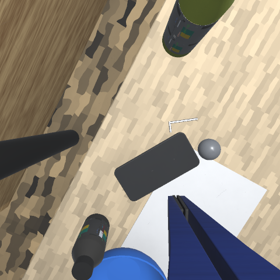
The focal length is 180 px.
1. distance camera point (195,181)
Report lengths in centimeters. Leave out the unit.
36.5
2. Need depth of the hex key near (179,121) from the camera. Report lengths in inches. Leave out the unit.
13.7
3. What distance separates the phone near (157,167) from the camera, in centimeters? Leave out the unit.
34.9
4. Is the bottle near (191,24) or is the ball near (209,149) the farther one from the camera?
ball
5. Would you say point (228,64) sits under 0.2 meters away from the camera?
nope
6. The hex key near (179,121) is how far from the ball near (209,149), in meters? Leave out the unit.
0.074
